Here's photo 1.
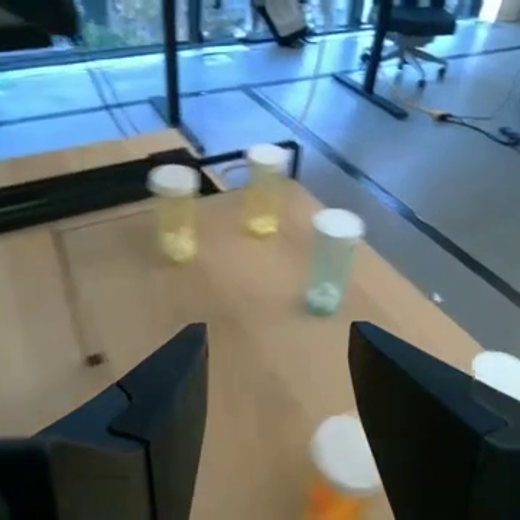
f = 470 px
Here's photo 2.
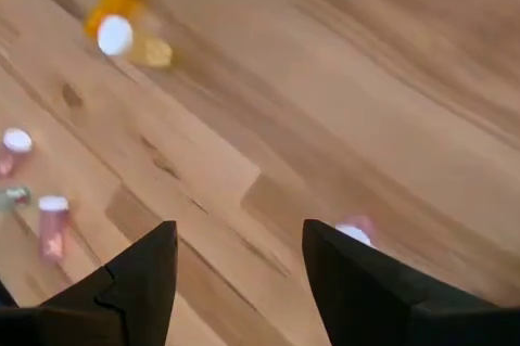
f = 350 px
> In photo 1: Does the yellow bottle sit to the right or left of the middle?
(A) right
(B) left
(B)
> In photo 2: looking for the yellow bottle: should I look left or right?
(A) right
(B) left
(B)
